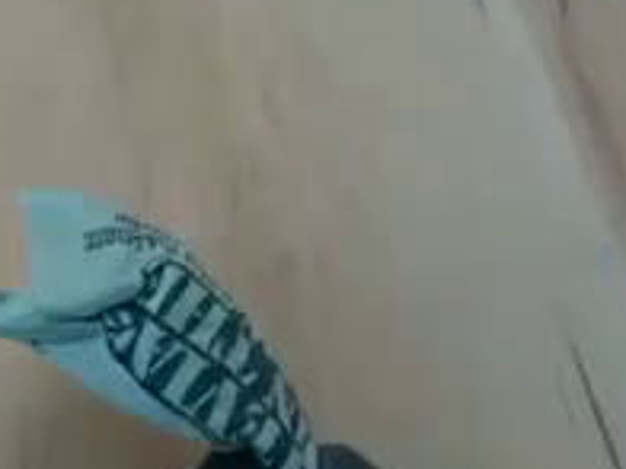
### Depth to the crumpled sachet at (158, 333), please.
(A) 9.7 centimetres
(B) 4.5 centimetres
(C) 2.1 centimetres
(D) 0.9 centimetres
(A) 9.7 centimetres

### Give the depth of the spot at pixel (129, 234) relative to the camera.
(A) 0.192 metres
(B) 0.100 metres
(B) 0.100 metres

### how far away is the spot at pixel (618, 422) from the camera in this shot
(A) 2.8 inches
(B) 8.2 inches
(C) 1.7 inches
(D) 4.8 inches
(D) 4.8 inches

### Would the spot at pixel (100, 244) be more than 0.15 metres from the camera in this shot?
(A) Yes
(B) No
(B) No

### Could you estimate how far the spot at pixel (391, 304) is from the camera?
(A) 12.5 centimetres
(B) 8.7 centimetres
(A) 12.5 centimetres

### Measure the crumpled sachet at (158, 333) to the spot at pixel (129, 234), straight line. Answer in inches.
0.4 inches

